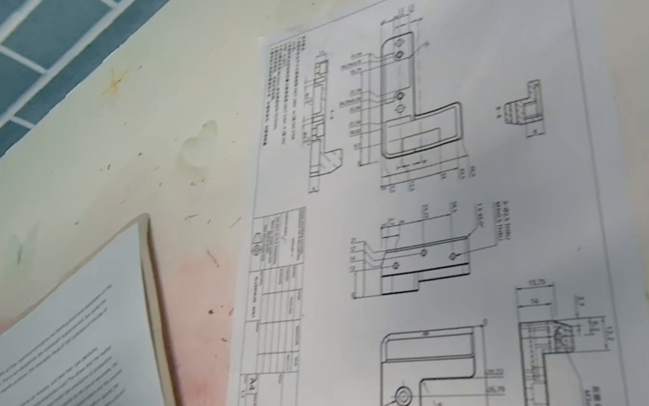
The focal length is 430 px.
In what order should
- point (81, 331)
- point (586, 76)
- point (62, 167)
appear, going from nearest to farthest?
point (586, 76) < point (81, 331) < point (62, 167)

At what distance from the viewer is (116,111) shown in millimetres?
403

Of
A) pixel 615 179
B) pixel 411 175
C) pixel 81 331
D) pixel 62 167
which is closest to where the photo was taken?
pixel 615 179

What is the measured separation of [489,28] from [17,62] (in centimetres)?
41.8

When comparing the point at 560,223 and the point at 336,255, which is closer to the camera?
the point at 560,223

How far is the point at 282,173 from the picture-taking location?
27.4cm

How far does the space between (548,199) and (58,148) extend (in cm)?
41.4

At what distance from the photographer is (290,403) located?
8.59 inches

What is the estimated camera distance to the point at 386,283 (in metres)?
0.21

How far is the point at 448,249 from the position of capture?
0.636ft

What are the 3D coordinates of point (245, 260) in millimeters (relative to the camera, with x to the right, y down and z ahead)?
(-43, 34, 269)

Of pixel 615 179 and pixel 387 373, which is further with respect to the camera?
pixel 387 373

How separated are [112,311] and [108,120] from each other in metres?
0.16

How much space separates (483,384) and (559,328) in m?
0.04

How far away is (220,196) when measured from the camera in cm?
30.0

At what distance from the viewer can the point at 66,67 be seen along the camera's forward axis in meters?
0.47

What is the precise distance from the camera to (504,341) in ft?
0.54

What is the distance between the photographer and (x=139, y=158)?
14.38 inches

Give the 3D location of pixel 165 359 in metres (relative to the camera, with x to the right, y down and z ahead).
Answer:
(-0.091, 0.089, 0.276)

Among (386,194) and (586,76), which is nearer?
(586,76)

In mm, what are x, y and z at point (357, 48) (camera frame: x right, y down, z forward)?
(24, -87, 272)

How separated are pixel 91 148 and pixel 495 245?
0.35 metres

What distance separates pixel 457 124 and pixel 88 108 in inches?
13.34
